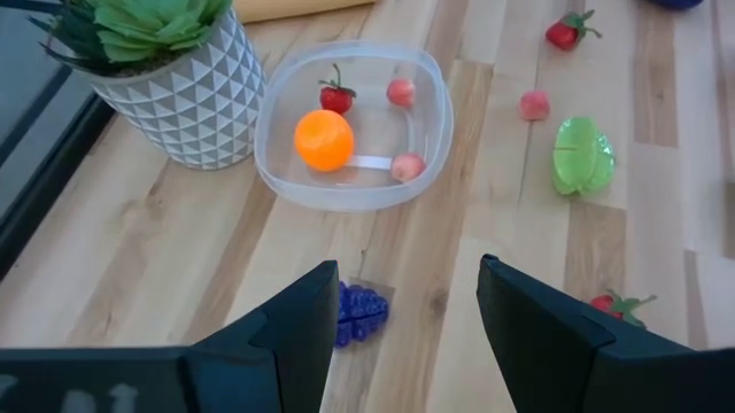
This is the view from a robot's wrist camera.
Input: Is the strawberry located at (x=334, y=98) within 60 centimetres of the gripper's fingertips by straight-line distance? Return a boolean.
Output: True
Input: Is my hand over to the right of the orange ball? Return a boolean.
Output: True
